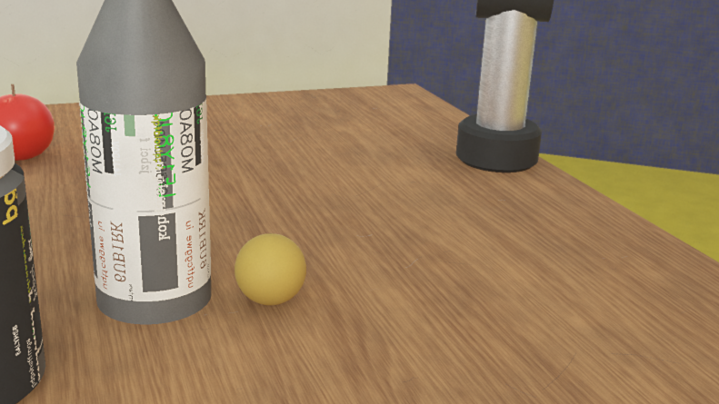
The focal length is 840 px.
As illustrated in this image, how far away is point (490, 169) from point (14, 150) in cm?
40.5

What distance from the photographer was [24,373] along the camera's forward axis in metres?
0.397

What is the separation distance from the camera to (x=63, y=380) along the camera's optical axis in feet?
1.389

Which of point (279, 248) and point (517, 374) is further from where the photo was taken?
point (279, 248)

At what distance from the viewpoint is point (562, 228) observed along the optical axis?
63.2 cm

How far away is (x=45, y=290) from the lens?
1.668ft

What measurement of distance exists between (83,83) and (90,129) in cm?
2.5

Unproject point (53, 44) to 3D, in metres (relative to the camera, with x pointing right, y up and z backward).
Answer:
(-0.357, 0.184, -0.971)

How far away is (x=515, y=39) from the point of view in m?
0.708

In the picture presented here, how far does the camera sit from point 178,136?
1.459ft

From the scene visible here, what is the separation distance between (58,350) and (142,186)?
9.9cm

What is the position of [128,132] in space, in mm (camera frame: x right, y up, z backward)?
(-120, 36, -434)

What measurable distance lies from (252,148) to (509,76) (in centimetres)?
24.1

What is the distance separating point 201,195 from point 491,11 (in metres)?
0.343

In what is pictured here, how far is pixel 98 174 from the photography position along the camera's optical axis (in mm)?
449

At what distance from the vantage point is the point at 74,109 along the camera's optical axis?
34.19 inches

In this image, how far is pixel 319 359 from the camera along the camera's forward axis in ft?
1.482

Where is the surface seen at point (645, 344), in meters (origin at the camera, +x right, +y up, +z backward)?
(0.163, -0.081, -0.481)

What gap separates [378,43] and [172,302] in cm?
70.6
